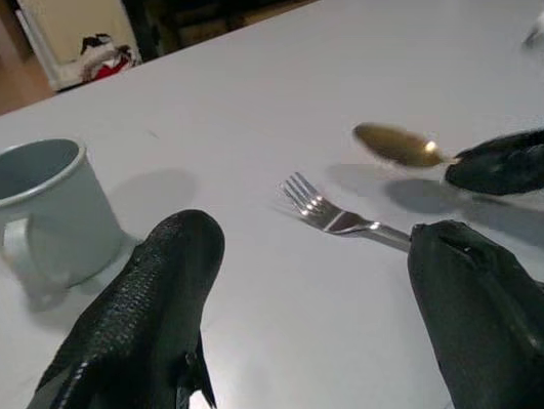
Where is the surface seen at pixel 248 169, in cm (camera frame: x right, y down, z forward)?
(-2.1, -3.0, 37.1)

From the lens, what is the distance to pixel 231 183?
0.358 m

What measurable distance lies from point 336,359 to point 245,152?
23.0 centimetres

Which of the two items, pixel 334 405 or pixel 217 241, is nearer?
pixel 217 241

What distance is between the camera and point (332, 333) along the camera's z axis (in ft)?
0.746

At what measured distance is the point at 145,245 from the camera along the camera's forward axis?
8.1cm

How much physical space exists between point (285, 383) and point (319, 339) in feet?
0.098

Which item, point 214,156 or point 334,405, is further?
point 214,156

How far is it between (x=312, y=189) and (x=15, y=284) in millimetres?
226

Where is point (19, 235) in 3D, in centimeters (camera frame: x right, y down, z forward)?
(-14.2, 1.7, 23.7)

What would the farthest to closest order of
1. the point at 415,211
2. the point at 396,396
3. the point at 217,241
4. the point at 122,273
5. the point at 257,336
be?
the point at 415,211 > the point at 257,336 > the point at 396,396 > the point at 217,241 > the point at 122,273

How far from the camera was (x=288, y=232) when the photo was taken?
298 millimetres

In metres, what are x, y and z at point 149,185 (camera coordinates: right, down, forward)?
(-0.111, -0.017, 0.379)

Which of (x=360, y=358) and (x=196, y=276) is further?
(x=360, y=358)

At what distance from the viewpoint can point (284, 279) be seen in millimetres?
263

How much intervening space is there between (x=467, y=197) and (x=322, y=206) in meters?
0.104

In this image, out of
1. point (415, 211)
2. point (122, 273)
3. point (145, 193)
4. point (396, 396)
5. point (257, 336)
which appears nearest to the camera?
point (122, 273)

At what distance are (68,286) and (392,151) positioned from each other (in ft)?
0.768

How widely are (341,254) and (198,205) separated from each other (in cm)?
12.9

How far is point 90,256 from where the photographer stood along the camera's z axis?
0.283 m

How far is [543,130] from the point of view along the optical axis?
0.238m

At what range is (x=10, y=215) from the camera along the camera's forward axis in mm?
237

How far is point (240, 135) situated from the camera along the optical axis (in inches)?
16.77
